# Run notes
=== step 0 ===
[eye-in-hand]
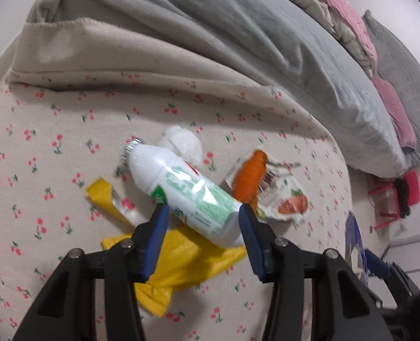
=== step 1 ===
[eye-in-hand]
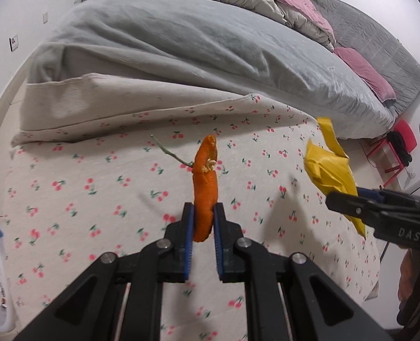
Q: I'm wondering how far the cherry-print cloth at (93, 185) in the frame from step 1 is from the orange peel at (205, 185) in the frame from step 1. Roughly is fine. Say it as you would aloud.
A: twelve centimetres
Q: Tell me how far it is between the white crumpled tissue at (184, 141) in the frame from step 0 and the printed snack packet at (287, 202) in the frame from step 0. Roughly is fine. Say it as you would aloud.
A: thirteen centimetres
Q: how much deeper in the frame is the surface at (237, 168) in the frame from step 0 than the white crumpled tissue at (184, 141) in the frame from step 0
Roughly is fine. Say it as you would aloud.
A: four centimetres
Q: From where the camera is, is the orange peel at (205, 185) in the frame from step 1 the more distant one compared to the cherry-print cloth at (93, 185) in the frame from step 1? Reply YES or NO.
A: NO
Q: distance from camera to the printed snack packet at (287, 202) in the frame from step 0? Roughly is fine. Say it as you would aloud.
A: nineteen centimetres
